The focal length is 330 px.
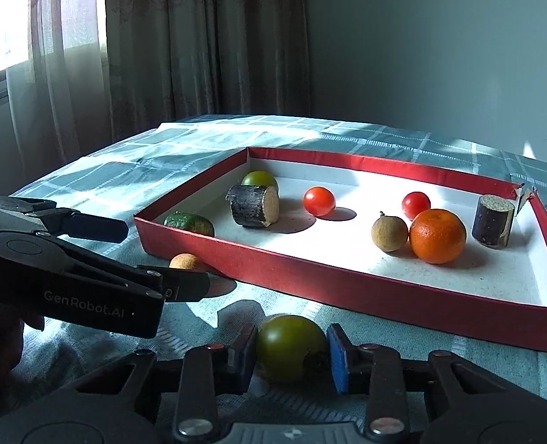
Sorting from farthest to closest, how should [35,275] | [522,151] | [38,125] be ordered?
[522,151]
[38,125]
[35,275]

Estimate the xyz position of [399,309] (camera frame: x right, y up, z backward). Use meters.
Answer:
(0.069, -0.048, -0.166)

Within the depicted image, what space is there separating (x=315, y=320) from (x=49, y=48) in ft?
3.33

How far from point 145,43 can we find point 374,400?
1.13m

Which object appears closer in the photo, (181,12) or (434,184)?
(434,184)

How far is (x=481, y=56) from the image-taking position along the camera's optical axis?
788 millimetres

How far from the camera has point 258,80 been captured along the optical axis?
1.23 metres

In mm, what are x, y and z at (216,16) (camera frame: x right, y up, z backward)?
(-205, 723, -972)

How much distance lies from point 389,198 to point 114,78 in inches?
35.08

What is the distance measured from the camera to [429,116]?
101.5 cm

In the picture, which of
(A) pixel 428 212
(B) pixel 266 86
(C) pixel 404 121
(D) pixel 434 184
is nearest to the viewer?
(A) pixel 428 212

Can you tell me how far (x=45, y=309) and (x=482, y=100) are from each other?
1.15 metres

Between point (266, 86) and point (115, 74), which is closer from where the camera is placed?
point (115, 74)

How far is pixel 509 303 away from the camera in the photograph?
132 millimetres

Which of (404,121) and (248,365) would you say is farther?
(404,121)

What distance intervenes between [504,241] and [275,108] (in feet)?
3.91

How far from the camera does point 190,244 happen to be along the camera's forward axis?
0.22 metres

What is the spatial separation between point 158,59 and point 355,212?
3.036 ft

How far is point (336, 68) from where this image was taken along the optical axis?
3.982 feet

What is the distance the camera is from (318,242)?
0.25m

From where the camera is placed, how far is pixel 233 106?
44.10 inches

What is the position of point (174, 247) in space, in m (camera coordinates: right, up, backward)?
(-0.072, -0.017, -0.230)

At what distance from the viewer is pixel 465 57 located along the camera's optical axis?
830mm
